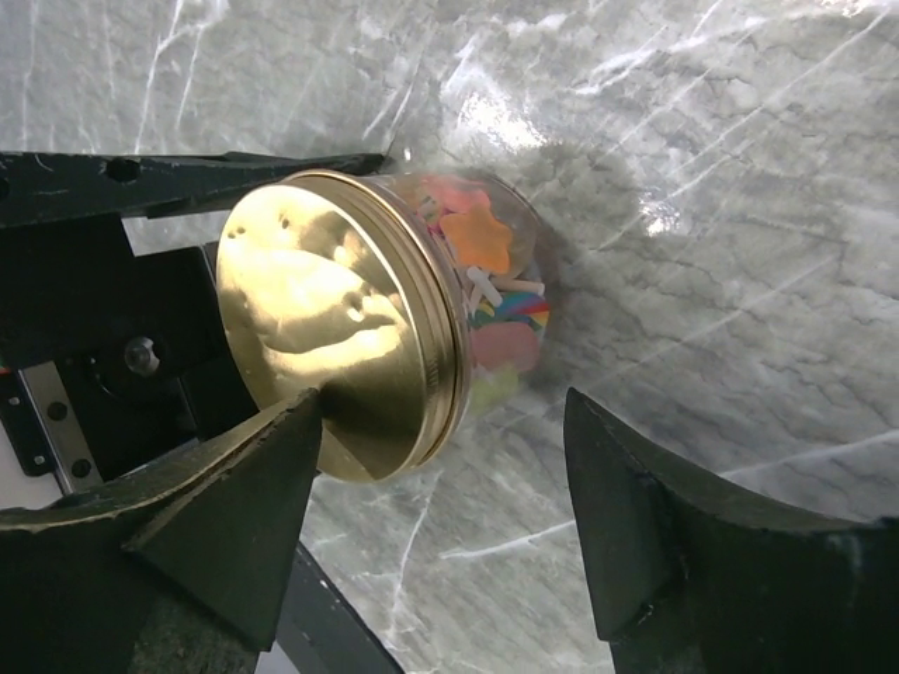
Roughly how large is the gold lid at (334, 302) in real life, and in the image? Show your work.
Real size ≈ 7.5 cm
Endpoints: (286, 180), (400, 469)
Size in pixels = √((400 − 286)² + (469 − 180)²) = 311 px
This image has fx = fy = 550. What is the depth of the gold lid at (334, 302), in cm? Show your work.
Distance from the camera = focal length × real size ÷ size in pixels = 550 × 7.5 ÷ 311 = 13.3 cm
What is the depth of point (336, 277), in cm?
12.9
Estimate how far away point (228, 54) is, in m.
0.238
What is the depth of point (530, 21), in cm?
15.0
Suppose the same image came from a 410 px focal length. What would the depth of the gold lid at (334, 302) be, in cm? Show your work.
Distance from the camera = focal length × real size ÷ size in pixels = 410 × 7.5 ÷ 311 = 9.9 cm
